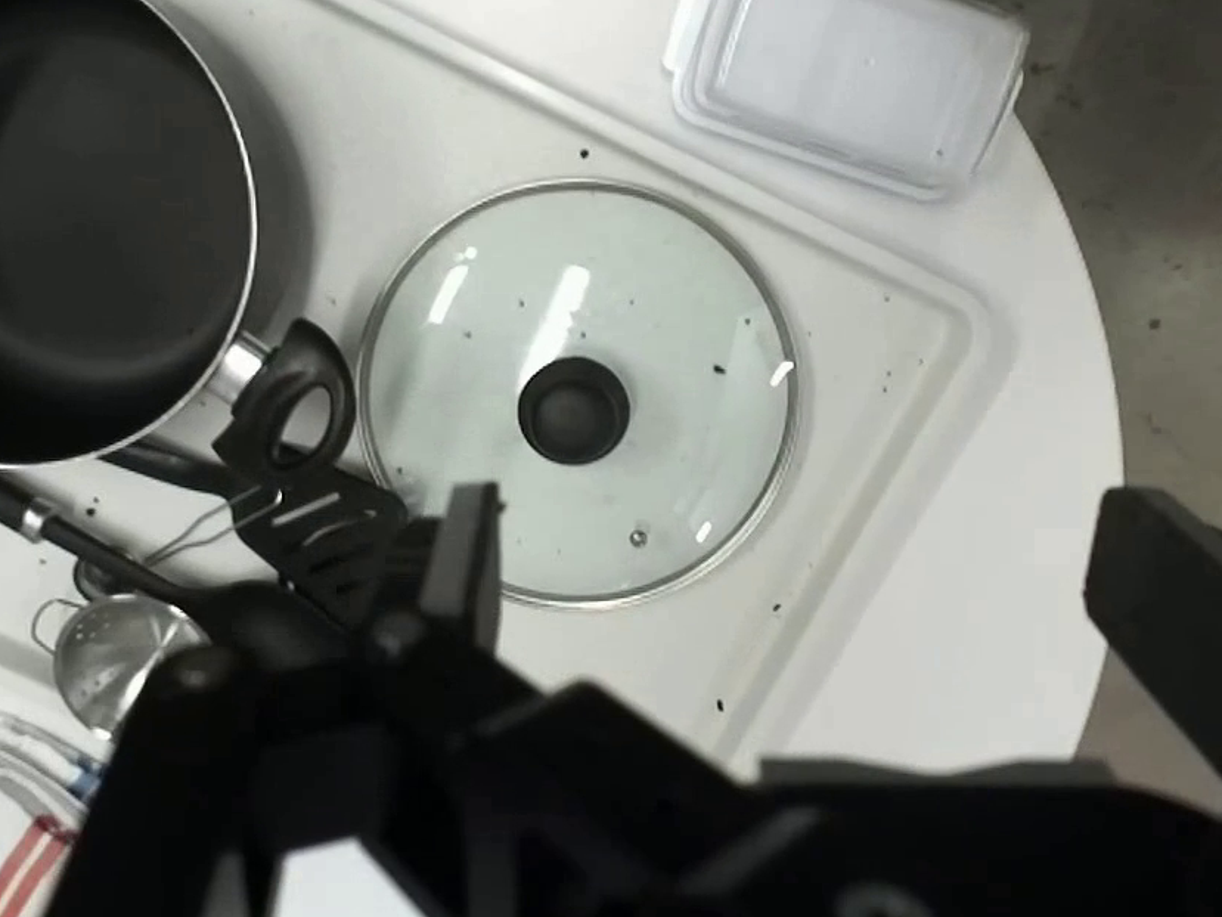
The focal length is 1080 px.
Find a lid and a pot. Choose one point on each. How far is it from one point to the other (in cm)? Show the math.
Lid: at (588, 287), depth ≈ 60.1 cm
Pot: at (11, 192), depth ≈ 61.3 cm
Difference across the image ≈ 33.1 cm
Depth difference = 61.3 - 60.1 = 1.2 cm
Straight-line distance = √(difference across the image² + depth difference²) = √(33.1² + 1.2²) = 33.1 cm
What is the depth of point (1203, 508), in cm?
135.6
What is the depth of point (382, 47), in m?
0.581
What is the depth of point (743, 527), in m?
0.619
